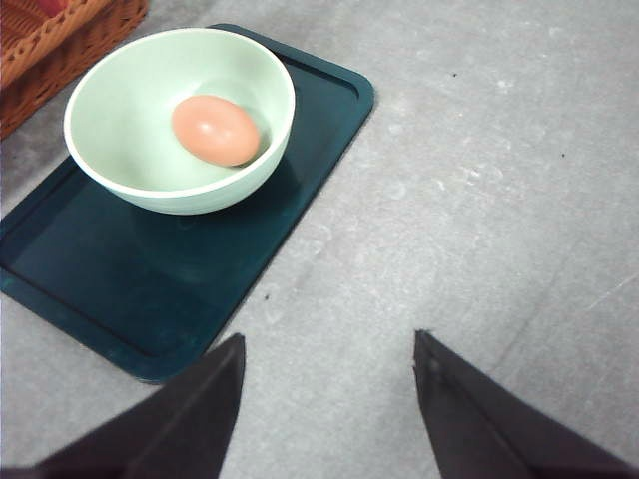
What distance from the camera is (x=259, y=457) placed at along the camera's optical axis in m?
0.236

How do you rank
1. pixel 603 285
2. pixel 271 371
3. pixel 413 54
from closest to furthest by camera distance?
1. pixel 271 371
2. pixel 603 285
3. pixel 413 54

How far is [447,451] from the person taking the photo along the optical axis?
9.8cm

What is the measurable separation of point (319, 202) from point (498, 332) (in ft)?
0.464

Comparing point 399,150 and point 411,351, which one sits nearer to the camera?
point 411,351

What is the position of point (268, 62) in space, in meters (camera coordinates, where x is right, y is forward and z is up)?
(-0.038, 0.290, 0.113)

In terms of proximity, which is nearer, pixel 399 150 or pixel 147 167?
pixel 147 167

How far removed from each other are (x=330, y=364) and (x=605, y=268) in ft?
0.611

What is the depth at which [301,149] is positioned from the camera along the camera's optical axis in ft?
1.080

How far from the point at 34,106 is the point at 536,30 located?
41.6 centimetres

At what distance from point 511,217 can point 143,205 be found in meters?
0.235

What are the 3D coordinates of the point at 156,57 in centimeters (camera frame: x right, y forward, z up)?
(-11.5, 30.3, 12.1)

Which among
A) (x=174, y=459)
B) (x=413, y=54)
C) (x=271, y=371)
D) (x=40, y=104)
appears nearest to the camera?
(x=174, y=459)

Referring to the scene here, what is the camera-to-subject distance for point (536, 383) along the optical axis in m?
0.256

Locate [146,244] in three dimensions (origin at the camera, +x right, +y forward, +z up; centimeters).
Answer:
(-11.6, 29.0, -0.4)

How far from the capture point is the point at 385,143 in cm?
33.7

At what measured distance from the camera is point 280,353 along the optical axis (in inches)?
10.29

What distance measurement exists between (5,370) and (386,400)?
0.214m

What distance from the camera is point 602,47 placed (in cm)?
39.1

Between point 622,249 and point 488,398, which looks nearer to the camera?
point 488,398

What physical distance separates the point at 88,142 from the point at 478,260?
250 mm

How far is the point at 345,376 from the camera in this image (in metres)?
0.256

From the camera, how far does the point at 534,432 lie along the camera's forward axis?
0.076 metres
